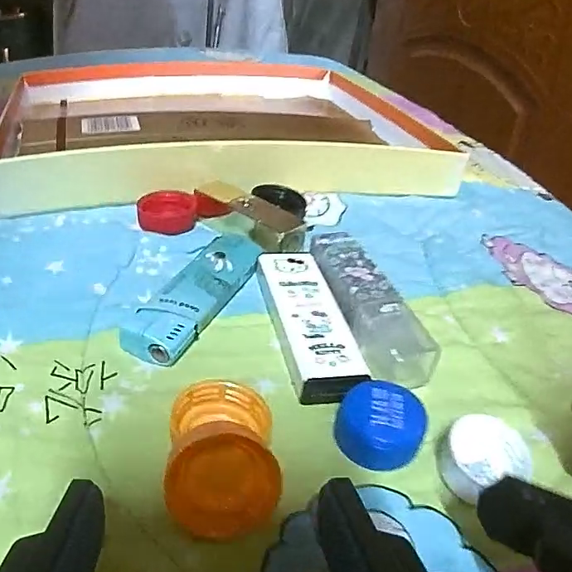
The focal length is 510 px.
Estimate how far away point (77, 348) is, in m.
0.179
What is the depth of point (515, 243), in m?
0.272
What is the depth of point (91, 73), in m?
0.393
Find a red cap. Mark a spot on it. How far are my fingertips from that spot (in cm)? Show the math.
Where the fingertips would meet: pixel (212, 491), depth ≈ 13.1 cm
Red cap: pixel (166, 210), depth ≈ 24.5 cm
Forward = object depth − fingertip depth = 24.5 − 13.1 = 11.4 cm
Right of the fingertips ≈ -2.3 cm
Down from the fingertips ≈ -10.8 cm
Straight-line distance = √(forward² + right² + down²) = √(11.4² + (-2.3)² + (-10.8)²) = 15.9 cm
